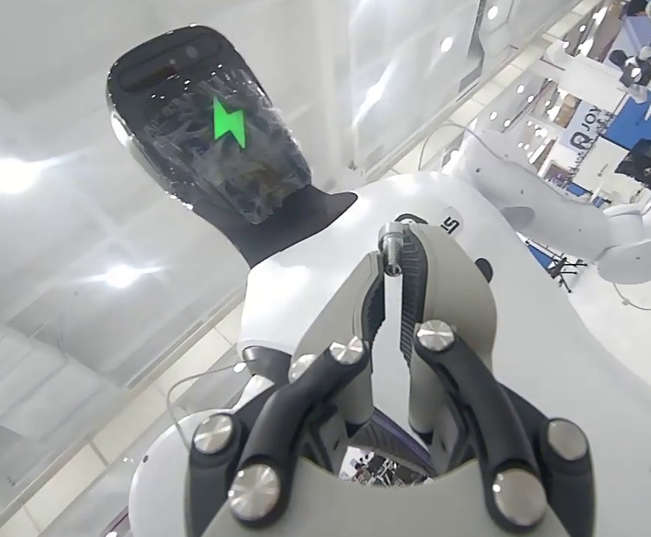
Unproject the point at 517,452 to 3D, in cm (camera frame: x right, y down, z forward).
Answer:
(3.5, 3.3, 6.1)

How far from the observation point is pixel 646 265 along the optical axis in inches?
19.55

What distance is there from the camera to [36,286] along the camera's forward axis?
3790mm

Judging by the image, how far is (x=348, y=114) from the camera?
15.041 feet

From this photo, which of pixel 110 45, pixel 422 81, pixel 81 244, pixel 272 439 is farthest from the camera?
pixel 422 81

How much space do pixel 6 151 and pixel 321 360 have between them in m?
3.928

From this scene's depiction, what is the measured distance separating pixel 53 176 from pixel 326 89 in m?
2.821

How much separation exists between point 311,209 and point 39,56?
3.451 metres

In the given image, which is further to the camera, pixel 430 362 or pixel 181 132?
pixel 181 132

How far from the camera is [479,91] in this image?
5.870 meters

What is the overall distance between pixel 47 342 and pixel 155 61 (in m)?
4.900

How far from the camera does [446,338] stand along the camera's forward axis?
8.4 centimetres

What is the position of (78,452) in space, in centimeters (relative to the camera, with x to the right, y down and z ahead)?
(-316.6, 236.8, 499.2)

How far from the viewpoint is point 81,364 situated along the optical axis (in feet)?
14.812

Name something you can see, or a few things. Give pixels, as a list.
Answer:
- small metal bolt [392, 245]

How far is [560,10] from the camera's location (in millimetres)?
5475

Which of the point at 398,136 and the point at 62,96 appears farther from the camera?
the point at 398,136

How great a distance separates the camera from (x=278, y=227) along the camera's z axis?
16.51 inches
